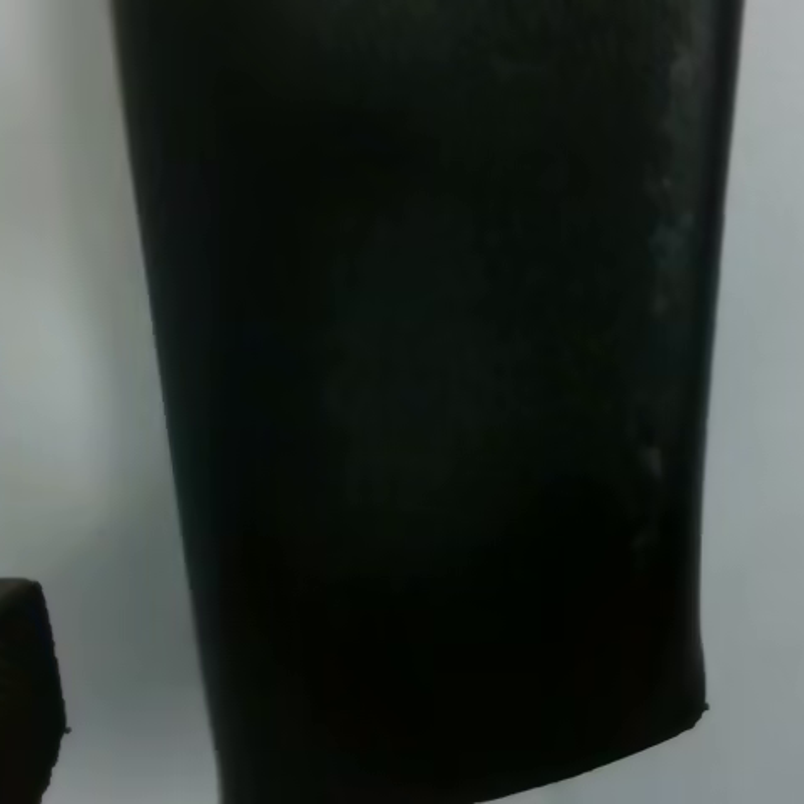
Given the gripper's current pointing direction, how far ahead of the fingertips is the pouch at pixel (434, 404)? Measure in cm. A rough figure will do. Around 1 centimetre
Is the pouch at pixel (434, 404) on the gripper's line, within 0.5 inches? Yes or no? No
